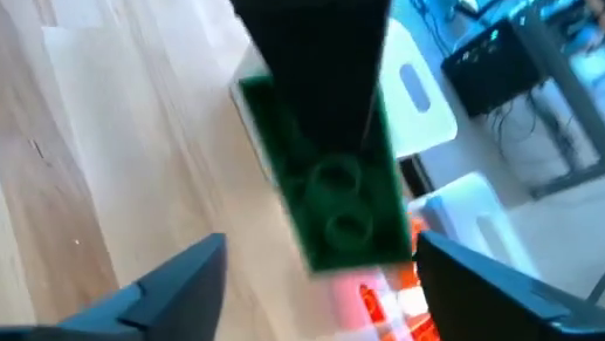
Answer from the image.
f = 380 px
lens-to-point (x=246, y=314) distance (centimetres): 26.4
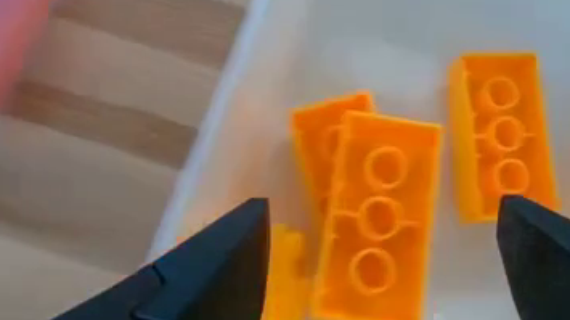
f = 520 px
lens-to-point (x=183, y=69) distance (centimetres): 22.1
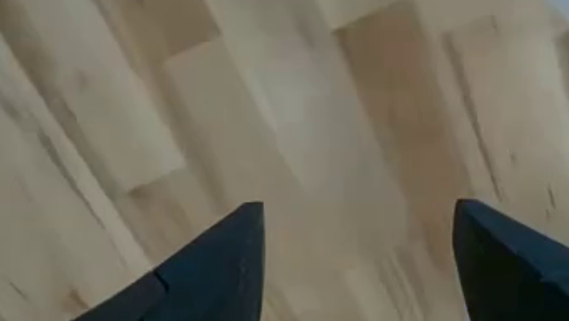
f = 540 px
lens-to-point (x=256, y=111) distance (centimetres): 25.1
